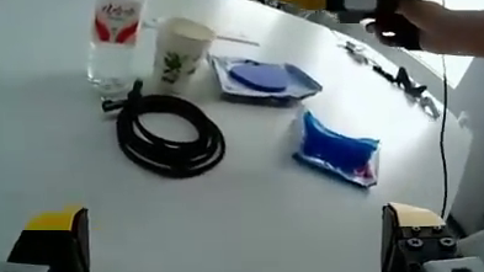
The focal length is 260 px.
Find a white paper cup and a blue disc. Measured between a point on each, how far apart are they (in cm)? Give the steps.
White paper cup: pixel (184, 40), depth ≈ 28.5 cm
Blue disc: pixel (260, 76), depth ≈ 43.7 cm
Gap across the image ≈ 10.8 cm
Depth gap = 43.7 - 28.5 = 15.2 cm
Straight-line distance = √(gap across the image² + depth gap²) = √(10.8² + 15.2²) = 18.6 cm
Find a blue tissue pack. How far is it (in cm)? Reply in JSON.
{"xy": [342, 156], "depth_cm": 32.3}
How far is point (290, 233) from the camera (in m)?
0.211
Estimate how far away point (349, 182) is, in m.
0.302
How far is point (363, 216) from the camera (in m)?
0.257
